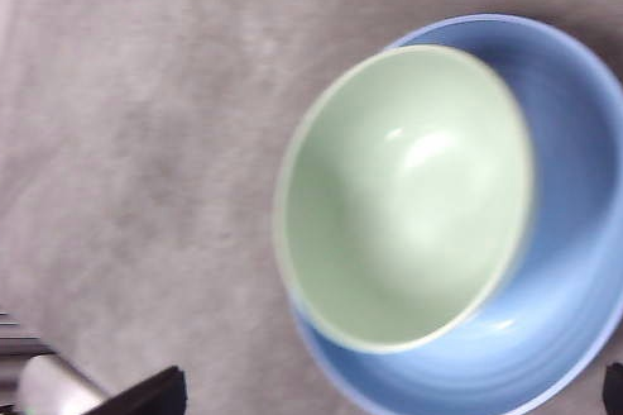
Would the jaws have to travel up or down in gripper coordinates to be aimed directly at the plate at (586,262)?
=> It's down.
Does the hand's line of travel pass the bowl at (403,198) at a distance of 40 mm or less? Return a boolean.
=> True
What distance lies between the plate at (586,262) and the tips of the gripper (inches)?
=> approx 6.4 in
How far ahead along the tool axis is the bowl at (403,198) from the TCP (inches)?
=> The bowl at (403,198) is 7.8 in ahead.
